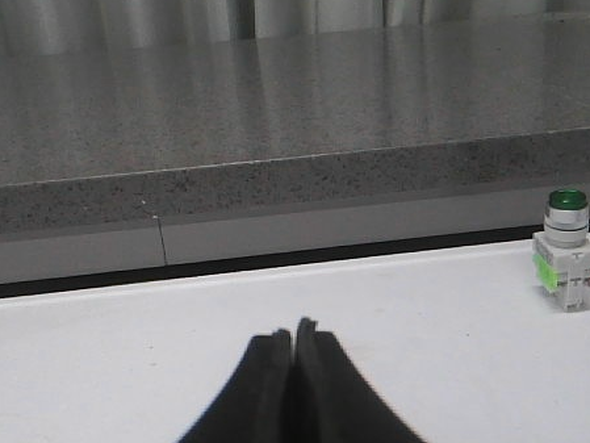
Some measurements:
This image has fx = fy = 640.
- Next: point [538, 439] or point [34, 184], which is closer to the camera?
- Point [538, 439].
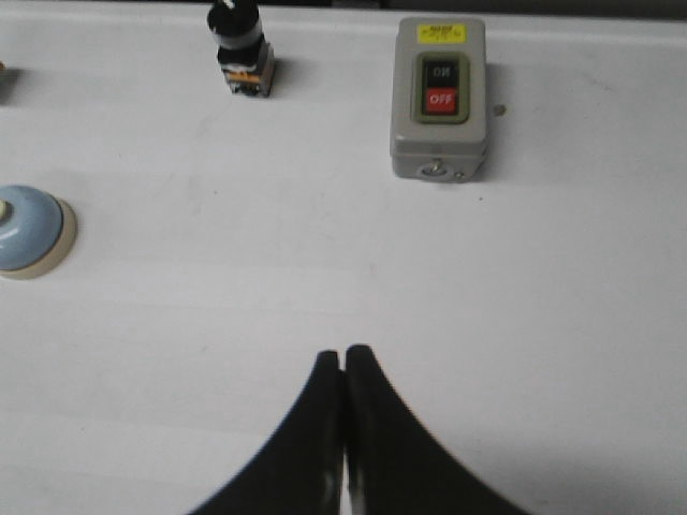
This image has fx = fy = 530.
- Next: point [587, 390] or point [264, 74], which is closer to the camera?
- Point [587, 390].
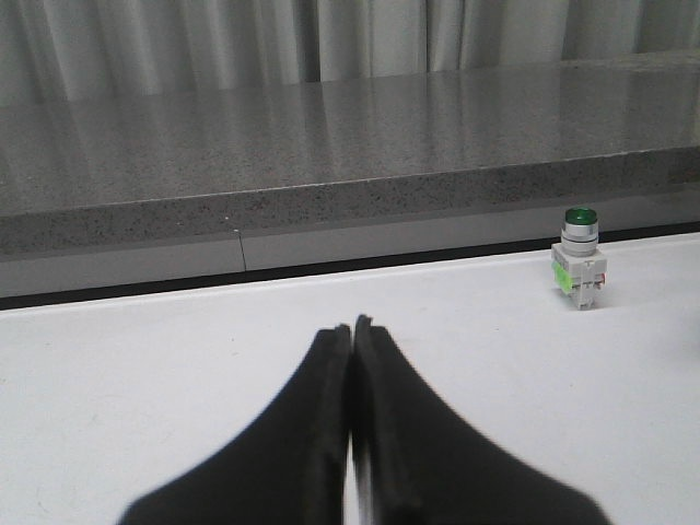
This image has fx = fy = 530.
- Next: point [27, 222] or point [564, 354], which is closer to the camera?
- Point [564, 354].
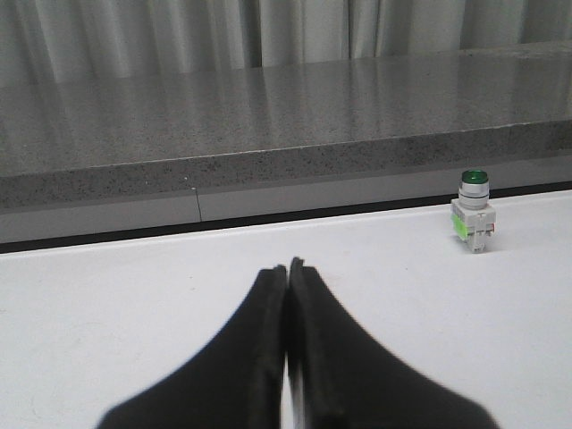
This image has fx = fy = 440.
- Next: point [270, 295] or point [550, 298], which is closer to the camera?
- Point [270, 295].
